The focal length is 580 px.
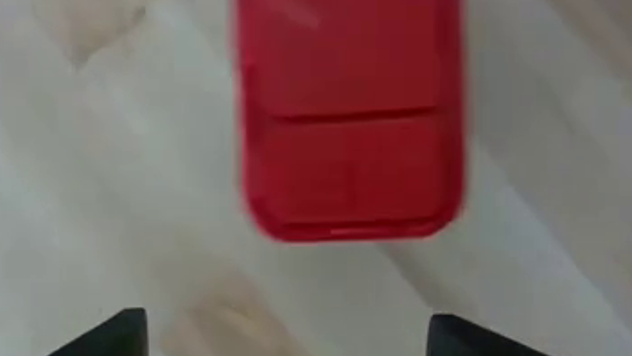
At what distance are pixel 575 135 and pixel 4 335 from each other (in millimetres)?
218

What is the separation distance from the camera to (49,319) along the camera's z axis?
20.9cm

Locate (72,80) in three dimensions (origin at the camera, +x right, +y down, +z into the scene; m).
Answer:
(-0.090, -0.036, 0.208)

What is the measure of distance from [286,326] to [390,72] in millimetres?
113

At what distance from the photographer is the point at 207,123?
206mm

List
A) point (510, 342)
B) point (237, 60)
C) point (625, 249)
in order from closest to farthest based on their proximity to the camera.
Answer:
1. point (510, 342)
2. point (237, 60)
3. point (625, 249)

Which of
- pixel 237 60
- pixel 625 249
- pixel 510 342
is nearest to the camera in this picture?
pixel 510 342

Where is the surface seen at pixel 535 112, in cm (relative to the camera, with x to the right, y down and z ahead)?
(7.0, -2.1, 20.3)

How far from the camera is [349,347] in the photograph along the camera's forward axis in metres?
0.206

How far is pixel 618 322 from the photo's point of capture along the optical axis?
0.667ft

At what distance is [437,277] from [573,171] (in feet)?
0.181

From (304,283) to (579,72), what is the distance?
112mm

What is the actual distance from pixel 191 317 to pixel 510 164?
0.123 meters

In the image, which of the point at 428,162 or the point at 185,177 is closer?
the point at 428,162

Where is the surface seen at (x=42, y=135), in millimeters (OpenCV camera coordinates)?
(-103, -16, 208)

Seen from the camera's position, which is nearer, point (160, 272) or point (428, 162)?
point (428, 162)

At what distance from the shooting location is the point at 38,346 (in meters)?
0.209

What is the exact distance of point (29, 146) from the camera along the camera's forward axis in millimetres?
209

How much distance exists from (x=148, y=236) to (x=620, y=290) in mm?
162

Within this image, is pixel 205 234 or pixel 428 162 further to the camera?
pixel 205 234

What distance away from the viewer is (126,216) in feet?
0.681

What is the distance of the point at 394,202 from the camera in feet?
0.414

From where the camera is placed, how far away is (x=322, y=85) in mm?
125
